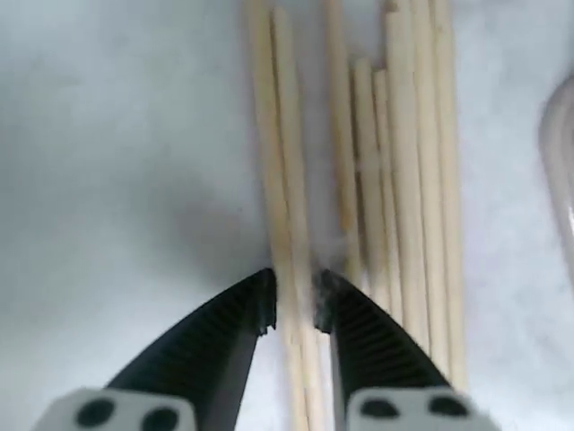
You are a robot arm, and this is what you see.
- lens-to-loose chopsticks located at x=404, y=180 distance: 12.9 cm
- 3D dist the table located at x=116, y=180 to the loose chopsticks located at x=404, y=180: 8.8 cm
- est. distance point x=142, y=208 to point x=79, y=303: 3.6 cm
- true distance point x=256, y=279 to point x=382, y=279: 4.4 cm
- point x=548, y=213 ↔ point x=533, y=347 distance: 5.0 cm
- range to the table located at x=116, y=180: 12.1 cm
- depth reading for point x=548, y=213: 13.6 cm
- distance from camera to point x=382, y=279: 13.7 cm
